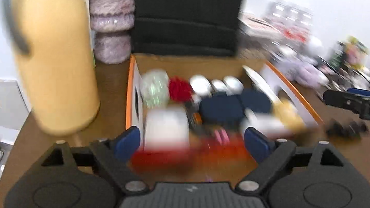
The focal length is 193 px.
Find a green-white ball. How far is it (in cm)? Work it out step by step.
Location: (155, 90)
Opposite edges: (141, 89), (167, 88)
Size in pixels = sqrt((167 - 141)**2 + (89 - 88)**2) = 26 px
True size ~ 4.7 cm
Distance from the camera = focal length * true size / size in pixels = 193 * 4.7 / 26 = 34.9 cm
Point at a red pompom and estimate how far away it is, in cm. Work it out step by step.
Location: (178, 89)
Opposite edges: (180, 77), (180, 102)
Size in pixels = 102 - 77 = 25 px
True size ~ 4.8 cm
Distance from the camera = focal length * true size / size in pixels = 193 * 4.8 / 25 = 37.1 cm
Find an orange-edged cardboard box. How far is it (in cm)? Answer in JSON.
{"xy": [132, 89], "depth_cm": 28.7}
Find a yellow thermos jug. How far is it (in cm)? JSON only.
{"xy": [52, 41], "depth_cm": 18.9}
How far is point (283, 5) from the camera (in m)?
0.514
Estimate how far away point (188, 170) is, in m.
0.257
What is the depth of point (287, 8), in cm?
51.8
